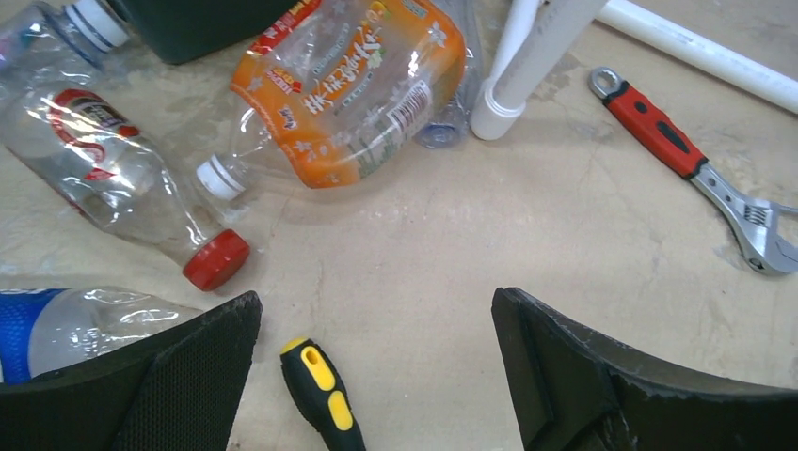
Question: Sweeping your gaze from the left side of the picture, which of the crushed orange-labelled bottle at (x=358, y=85) or the blue-labelled bottle at (x=55, y=324) would you notice earlier?
Answer: the blue-labelled bottle

Question: Pulling the blue-labelled bottle at (x=55, y=324) to centre it in the picture: is the trailing edge its right or left side?
Answer: left

Question: Taking rightward in the camera view as positive, is the sideways position of the red-capped bottle at (x=113, y=179) minus that of the gripper positive or negative?
Answer: negative

